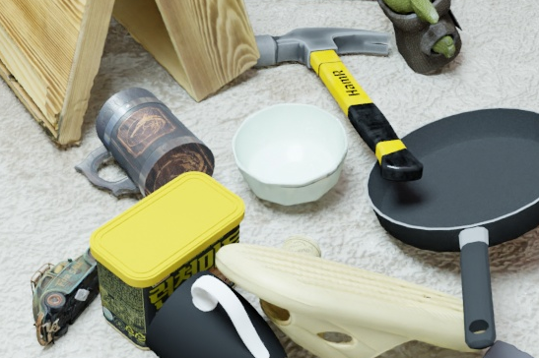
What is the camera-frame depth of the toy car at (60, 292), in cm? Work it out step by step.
Edge pixels: (47, 263), (47, 345)
Real size across the line of sight ≈ 7.3 cm
Size in the image = 345 - 263 = 82 px
Focal length ≈ 900 px
Distance from the camera = focal length * real size / size in the image = 900 * 7.3 / 82 = 80.1 cm
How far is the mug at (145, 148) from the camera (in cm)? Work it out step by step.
Edge pixels: (120, 90), (210, 175)
Real size across the line of sight ≈ 12.5 cm
Size in the image = sqrt((210 - 120)^2 + (175 - 90)^2) = 124 px
Distance from the camera = focal length * real size / size in the image = 900 * 12.5 / 124 = 90.7 cm
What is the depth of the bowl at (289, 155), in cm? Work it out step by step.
Edge pixels: (232, 149), (347, 149)
Real size across the line of sight ≈ 11.7 cm
Size in the image = 347 - 232 = 115 px
Distance from the camera = focal length * real size / size in the image = 900 * 11.7 / 115 = 91.6 cm
